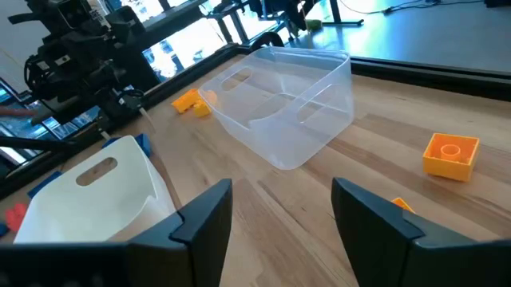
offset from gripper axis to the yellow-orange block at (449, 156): right 144 mm; down 26 mm
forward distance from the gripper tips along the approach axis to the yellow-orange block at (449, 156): 95 mm
